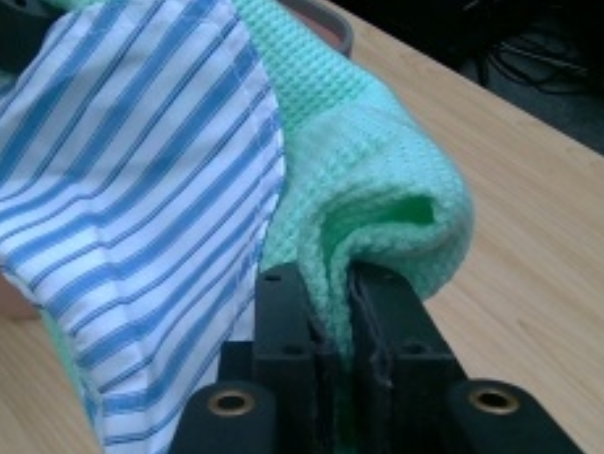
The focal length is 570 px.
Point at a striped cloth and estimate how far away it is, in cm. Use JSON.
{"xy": [103, 177], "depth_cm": 14.1}
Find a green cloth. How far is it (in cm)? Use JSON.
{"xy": [376, 200], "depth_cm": 9.7}
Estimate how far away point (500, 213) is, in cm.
38.8
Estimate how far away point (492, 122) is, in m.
0.454
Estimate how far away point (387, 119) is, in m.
0.117
